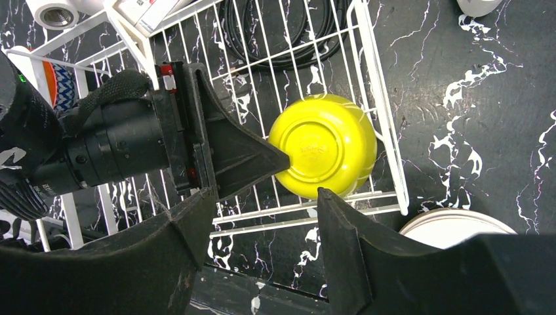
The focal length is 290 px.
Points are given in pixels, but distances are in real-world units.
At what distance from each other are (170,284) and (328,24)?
12.93 inches

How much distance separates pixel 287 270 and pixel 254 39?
1.003ft

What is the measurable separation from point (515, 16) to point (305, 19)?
0.21m

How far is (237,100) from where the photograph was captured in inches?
15.04

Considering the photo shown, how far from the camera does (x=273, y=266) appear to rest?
0.39 m

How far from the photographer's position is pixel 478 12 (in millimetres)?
269

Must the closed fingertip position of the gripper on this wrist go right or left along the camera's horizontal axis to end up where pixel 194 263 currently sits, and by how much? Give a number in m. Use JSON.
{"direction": "left", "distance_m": 0.024}

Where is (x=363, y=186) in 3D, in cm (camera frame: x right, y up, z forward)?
(10.0, -3.1, 33.4)

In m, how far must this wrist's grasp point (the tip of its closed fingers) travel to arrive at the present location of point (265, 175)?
0.09

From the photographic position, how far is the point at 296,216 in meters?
0.37

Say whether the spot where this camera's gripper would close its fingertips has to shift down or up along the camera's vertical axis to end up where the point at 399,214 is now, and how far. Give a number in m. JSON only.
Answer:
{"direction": "down", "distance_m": 0.044}

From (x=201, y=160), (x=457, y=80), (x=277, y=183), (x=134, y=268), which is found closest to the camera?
(x=134, y=268)

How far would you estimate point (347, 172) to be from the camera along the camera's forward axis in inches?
9.71

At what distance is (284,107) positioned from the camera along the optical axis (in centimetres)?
36.1

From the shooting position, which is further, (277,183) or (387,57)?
(277,183)

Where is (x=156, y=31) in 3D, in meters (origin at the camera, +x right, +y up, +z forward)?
(-0.176, 0.186, 0.406)

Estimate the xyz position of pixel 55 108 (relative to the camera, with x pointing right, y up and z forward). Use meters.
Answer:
(-0.344, 0.080, 0.434)

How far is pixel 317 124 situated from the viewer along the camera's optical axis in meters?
0.25

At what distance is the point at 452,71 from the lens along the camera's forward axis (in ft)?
0.96

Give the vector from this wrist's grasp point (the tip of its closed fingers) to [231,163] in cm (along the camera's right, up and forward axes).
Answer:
(-2.9, 1.5, 7.4)

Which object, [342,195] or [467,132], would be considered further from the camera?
[467,132]

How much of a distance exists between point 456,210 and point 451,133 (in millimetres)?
94

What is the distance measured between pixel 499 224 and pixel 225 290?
349 millimetres

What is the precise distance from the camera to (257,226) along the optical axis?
1.210ft

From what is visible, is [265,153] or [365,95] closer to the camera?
[265,153]

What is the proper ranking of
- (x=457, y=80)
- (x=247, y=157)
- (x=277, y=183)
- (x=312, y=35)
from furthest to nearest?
(x=277, y=183) → (x=312, y=35) → (x=457, y=80) → (x=247, y=157)

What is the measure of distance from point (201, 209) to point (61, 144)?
0.399 feet
